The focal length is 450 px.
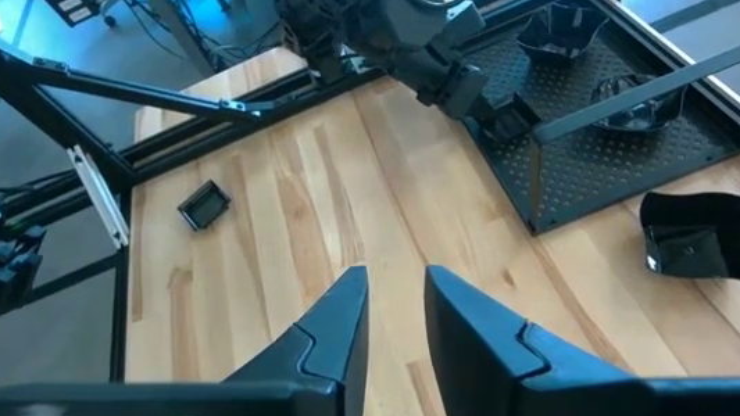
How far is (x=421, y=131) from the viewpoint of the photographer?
0.599 meters

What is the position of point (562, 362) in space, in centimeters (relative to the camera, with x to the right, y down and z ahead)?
(2.7, 2.2, 6.4)

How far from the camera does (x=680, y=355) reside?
0.383 meters

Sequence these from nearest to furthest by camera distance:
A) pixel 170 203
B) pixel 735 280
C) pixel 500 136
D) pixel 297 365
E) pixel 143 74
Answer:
pixel 297 365, pixel 735 280, pixel 500 136, pixel 170 203, pixel 143 74

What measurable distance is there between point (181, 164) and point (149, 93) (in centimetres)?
13.3

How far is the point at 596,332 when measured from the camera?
41.0cm

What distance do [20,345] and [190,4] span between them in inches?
80.96

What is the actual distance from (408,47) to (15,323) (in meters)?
2.066

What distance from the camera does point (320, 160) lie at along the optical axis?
0.621 m

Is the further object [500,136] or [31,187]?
[31,187]

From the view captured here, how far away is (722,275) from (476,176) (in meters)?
0.250

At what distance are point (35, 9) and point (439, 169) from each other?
4.232m

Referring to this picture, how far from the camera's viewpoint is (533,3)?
0.655 metres

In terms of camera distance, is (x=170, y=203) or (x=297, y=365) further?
(x=170, y=203)

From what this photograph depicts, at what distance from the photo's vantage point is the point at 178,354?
515 millimetres

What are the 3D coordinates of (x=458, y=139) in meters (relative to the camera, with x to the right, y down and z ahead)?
(0.112, -0.087, 0.575)

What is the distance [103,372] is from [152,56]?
175.8 centimetres

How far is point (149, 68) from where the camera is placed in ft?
8.018

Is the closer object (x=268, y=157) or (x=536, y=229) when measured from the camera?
(x=536, y=229)

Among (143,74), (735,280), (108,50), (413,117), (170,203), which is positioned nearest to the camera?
(735,280)

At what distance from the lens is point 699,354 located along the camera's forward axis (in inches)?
14.95

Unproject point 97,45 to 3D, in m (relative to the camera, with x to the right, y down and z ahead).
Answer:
(-1.710, -1.025, 2.800)

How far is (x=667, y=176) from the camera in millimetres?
467
